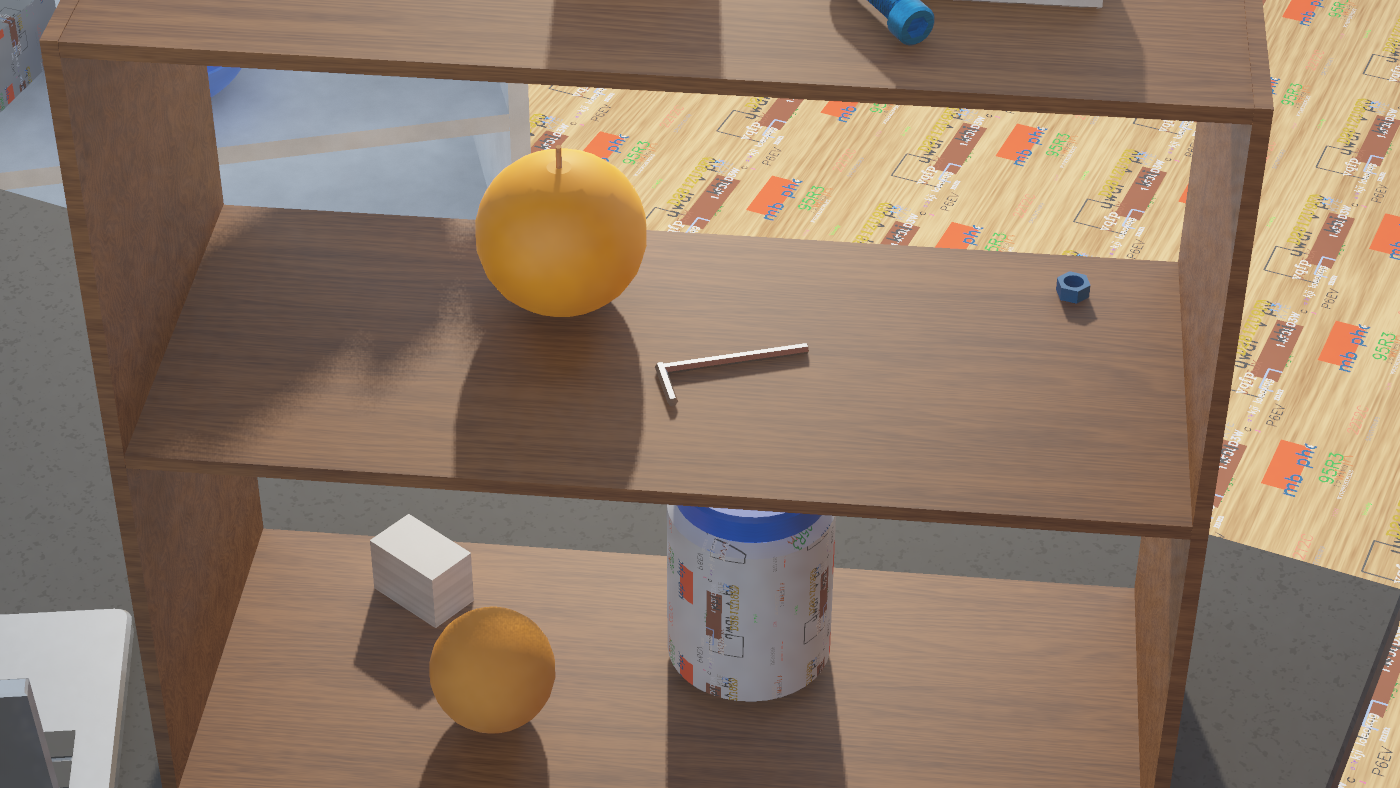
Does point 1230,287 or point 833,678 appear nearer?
point 1230,287

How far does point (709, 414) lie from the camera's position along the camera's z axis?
1170mm

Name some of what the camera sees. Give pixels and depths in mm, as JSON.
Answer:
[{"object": "hex key", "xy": [720, 361], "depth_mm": 1193}, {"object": "ball", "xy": [492, 670], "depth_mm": 1261}]

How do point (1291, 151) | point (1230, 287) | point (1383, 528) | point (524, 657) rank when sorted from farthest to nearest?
point (1291, 151) > point (1383, 528) > point (524, 657) > point (1230, 287)

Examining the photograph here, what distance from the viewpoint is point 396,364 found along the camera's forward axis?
1195mm

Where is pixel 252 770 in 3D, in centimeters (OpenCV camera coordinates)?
(-20.0, 16.8, 128.0)

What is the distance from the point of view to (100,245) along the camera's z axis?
1.097 metres

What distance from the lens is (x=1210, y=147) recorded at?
44.95 inches

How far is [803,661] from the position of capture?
1302 mm

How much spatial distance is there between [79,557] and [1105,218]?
1.917 m

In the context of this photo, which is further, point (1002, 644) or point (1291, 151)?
point (1291, 151)

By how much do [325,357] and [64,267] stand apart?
436 mm

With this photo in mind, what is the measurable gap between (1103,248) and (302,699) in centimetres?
191.3

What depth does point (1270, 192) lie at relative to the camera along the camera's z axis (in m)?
3.183

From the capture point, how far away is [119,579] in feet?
4.551

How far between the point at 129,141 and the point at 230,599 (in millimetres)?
294

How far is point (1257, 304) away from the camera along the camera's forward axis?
302.2 centimetres

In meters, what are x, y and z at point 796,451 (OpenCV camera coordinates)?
(0.039, 0.023, 1.152)
